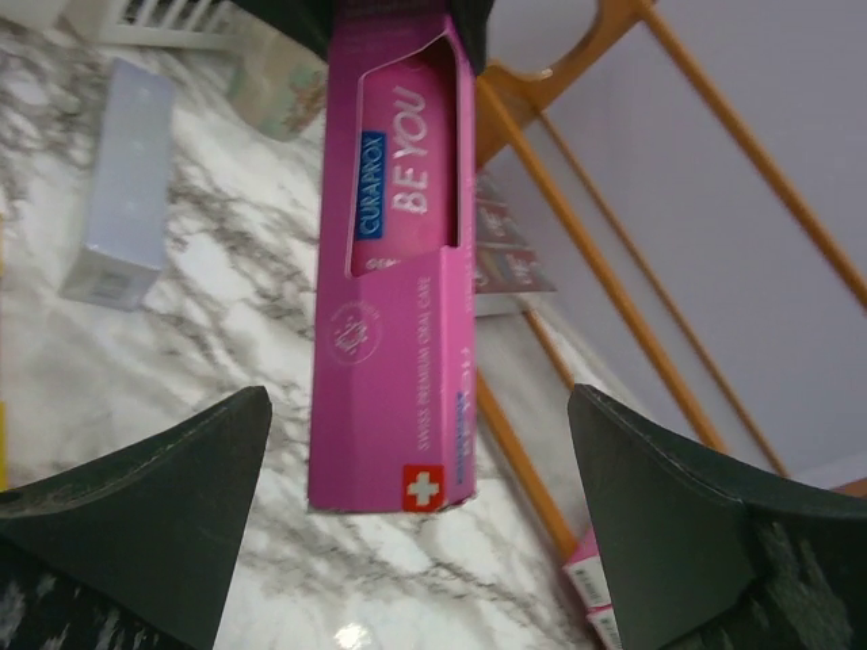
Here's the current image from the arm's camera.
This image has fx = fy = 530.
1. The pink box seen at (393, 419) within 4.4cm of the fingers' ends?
yes
